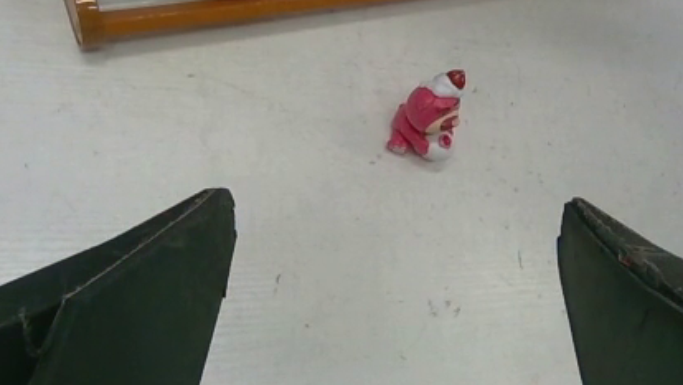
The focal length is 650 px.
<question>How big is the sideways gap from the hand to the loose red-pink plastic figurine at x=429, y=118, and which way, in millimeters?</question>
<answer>right: 11 millimeters</answer>
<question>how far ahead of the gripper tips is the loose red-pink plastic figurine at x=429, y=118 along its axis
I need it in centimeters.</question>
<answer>18.0 centimeters</answer>
